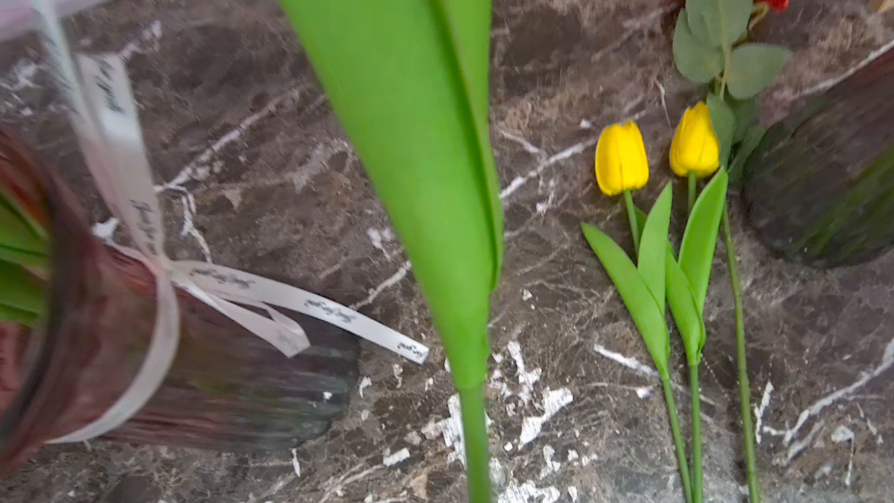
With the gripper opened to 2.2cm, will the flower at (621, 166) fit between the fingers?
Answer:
No.
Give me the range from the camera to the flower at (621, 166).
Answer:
29.2cm.
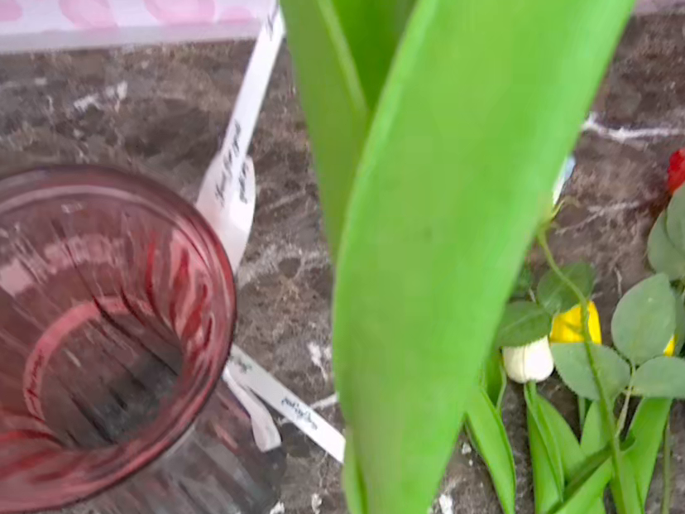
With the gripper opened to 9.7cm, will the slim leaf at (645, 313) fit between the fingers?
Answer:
Yes.
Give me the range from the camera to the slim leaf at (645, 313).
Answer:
37.8cm.
